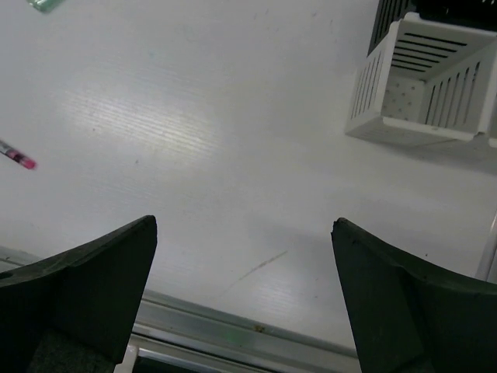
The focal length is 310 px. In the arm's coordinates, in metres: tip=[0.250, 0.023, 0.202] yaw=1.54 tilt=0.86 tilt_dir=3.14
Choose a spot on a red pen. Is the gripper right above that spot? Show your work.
Red pen: at (14, 155)
Where the gripper would land: (255, 200)
Offset right in the picture ≈ -0.268 m
Offset up in the picture ≈ 0.049 m
Picture right, in the arm's axes = (cos(yaw), sin(yaw)) = (cos(1.54), sin(1.54)) = (0.031, 1.000)
Picture up, in the arm's axes = (-sin(yaw), cos(yaw)) = (-1.000, 0.031)
Move = offset right × picture right + offset up × picture up = -0.268 × (0.031, 1.000) + 0.049 × (-1.000, 0.031) = (-0.057, -0.266) m
Goal = tip + move = (0.250, 0.023) + (-0.057, -0.266) = (0.193, -0.243) m
Distance to move = √((-0.057)² + (-0.266)²) = 0.272 m
Lined up (within 0.02 m)? 0.272 ≥ 0.02, so no
